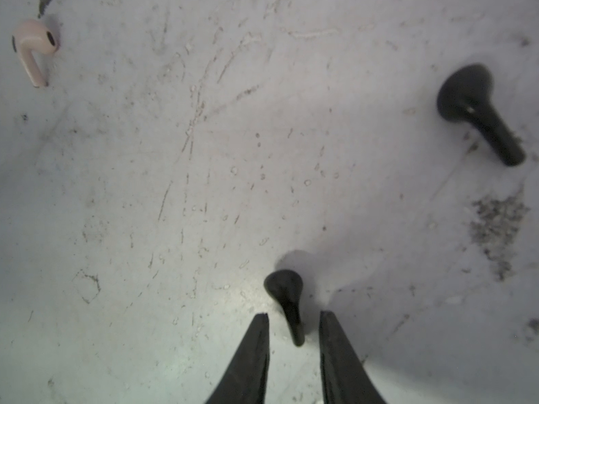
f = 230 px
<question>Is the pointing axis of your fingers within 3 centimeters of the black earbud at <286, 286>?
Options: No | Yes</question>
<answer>Yes</answer>
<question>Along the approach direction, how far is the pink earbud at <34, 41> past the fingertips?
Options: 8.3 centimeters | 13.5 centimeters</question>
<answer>8.3 centimeters</answer>
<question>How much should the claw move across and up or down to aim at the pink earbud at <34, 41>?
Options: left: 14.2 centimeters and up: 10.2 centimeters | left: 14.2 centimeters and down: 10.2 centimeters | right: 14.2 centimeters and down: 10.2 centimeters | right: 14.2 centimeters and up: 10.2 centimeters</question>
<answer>left: 14.2 centimeters and up: 10.2 centimeters</answer>
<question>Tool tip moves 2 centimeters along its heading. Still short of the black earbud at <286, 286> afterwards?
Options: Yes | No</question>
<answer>No</answer>
